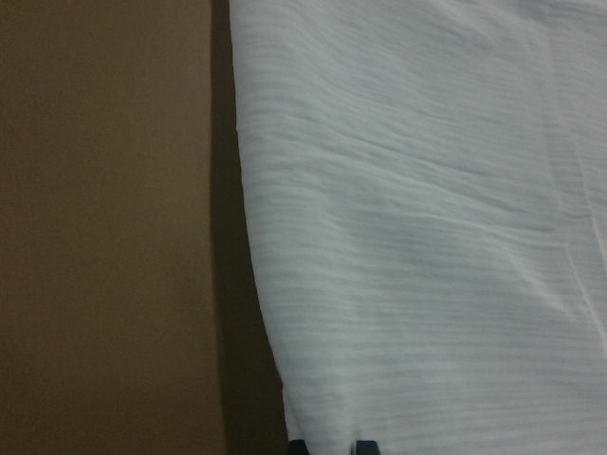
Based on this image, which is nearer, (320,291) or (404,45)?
(320,291)

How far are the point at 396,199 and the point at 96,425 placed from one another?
14.2cm

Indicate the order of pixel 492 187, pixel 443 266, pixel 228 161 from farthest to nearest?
pixel 492 187 → pixel 443 266 → pixel 228 161

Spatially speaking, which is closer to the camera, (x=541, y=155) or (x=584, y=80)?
(x=541, y=155)

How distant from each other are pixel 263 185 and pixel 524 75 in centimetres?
17.9

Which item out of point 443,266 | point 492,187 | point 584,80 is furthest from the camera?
point 584,80

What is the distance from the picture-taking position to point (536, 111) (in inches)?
9.73

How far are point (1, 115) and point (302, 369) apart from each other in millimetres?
136

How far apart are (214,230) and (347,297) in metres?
0.057

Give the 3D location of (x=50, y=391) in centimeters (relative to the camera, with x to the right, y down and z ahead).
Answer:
(-7.9, 5.1, 13.8)

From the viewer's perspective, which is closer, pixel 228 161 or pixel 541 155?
pixel 228 161

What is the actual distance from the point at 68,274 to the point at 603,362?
246 millimetres

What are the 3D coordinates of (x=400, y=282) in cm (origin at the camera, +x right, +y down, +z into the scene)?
(4.1, 2.3, 18.8)

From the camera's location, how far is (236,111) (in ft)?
0.589

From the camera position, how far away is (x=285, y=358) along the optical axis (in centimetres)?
15.3

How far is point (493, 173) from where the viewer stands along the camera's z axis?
22.4 cm

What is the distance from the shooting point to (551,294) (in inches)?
8.58

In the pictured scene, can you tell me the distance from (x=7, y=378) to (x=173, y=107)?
0.359 feet

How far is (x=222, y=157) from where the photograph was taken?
0.579 feet

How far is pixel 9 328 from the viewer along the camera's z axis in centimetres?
13.8

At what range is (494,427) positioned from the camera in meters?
0.188

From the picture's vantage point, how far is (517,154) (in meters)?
0.234

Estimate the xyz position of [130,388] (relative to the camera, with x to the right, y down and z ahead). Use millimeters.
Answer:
(-57, 52, 146)
